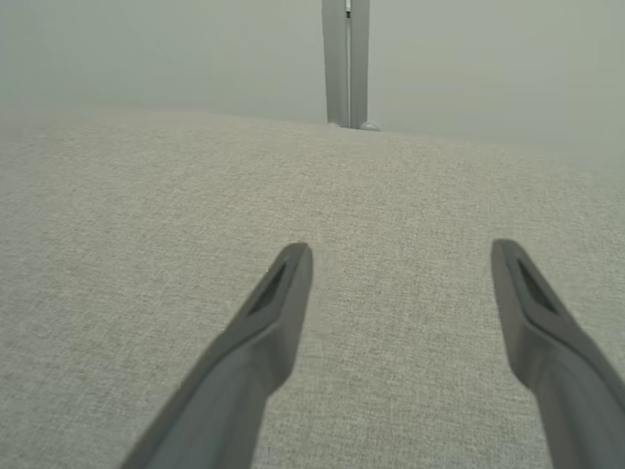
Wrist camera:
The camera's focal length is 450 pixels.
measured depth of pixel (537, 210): 12.7 in
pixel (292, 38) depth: 29.5 in
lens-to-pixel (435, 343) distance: 9.0 in
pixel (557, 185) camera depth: 14.0 in
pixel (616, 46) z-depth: 23.6 in
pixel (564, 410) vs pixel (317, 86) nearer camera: Pixel (564, 410)
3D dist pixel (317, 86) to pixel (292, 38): 3.4 in
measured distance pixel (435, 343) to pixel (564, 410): 6.7 in
